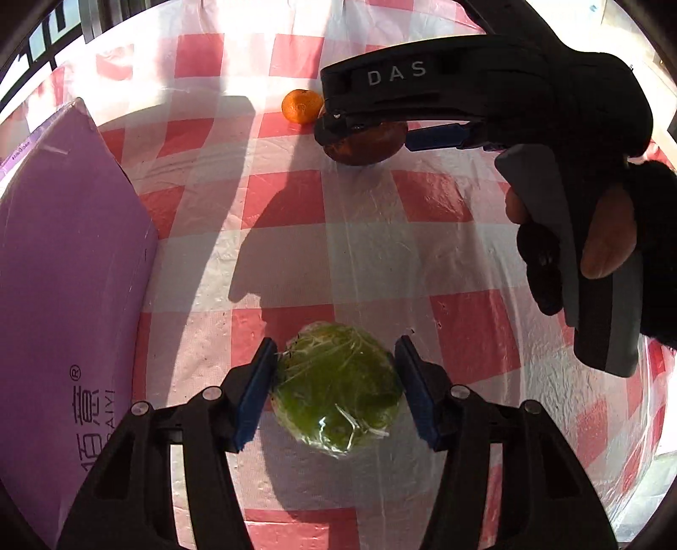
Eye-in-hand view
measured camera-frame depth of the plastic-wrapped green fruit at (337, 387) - 0.089 metres.
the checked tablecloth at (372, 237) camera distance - 0.166 metres.
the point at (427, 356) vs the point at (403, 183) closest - The point at (427, 356).
